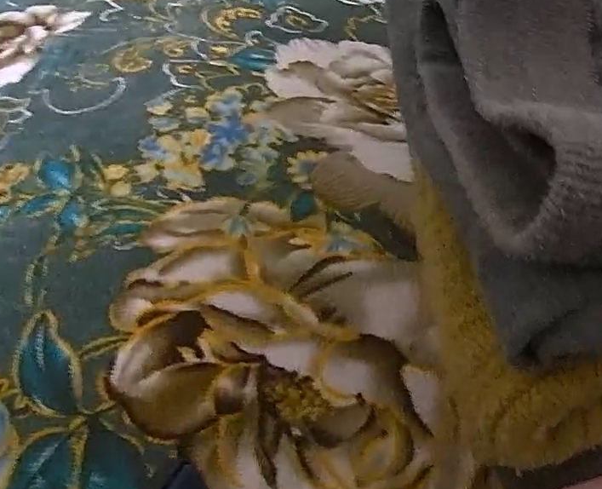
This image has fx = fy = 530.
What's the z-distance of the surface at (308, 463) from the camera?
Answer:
I'd estimate 8.7 inches.
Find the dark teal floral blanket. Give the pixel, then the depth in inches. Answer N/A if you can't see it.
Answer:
(238, 187), 12.9 inches
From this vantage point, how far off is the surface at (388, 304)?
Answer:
I'd say 11.0 inches.
